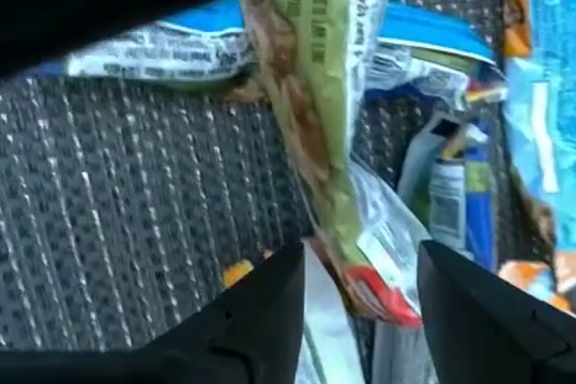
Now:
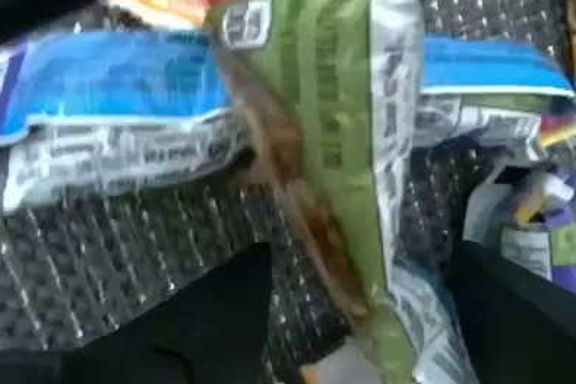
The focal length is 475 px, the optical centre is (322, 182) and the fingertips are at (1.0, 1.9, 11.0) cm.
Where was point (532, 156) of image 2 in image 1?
[460, 108]
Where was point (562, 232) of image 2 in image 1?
[475, 167]
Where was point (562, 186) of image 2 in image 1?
[478, 131]
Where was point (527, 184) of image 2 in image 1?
[455, 135]
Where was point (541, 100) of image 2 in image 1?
[469, 63]
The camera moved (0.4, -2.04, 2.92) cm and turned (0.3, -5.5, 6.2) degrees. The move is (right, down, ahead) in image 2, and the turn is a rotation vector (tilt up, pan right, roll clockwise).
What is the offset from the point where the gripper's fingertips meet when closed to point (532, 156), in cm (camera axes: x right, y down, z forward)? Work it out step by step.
Match in image 1: (460, 108)
Lens distortion: small
Without the rotation = (460, 108) rotated by (-0.3, 5.5, -6.2) degrees = (502, 91)
Shift in y = 91 − 156 = -65 px
Pixels from centre = 91 − 182 = -91 px
Depth = (focal length × move down − pixels from centre × move ahead) / shift = (475 × (-2.04) − (-91) × 2.92) / (-65) = (-969 − (-265.72)) / (-65) = -703.28 / (-65) = 10.8 cm
Right of the camera = (x − centre x) × depth / focal length = (532 − 322) × 10.8 / 475 = 4.8 cm
Down from the camera = (y − centre y) × depth / focal length = (156 − 182) × 10.8 / 475 = -0.6 cm
From the fingertips = (right, down, depth) − fingertips = (4.8, -0.6, 10.8) − (1.0, 1.9, 11.0) = (3.8, -2.5, -0.2) cm
Between the fingers? no
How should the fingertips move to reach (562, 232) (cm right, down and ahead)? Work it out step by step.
Match in image 1: (475, 167)
Lens distortion: small
Without the rotation = (475, 167) rotated by (-0.3, 5.5, -6.2) degrees = (524, 149)
Shift in y = 149 − 232 = -83 px
Pixels from centre = 149 − 182 = -33 px
Depth = (focal length × move down − pixels from centre × move ahead) / shift = (475 × (-2.04) − (-33) × 2.92) / (-83) = (-969 − (-96.36)) / (-83) = -872.64 / (-83) = 10.5 cm
Right of the camera = (x − centre x) × depth / focal length = (562 − 322) × 10.5 / 475 = 5.3 cm
Down from the camera = (y − centre y) × depth / focal length = (232 − 182) × 10.5 / 475 = 1.1 cm
From the fingertips = (right, down, depth) − fingertips = (5.3, 1.1, 10.5) − (1.0, 1.9, 11.0) = (4.3, -0.8, -0.5) cm
Between the fingers? maybe
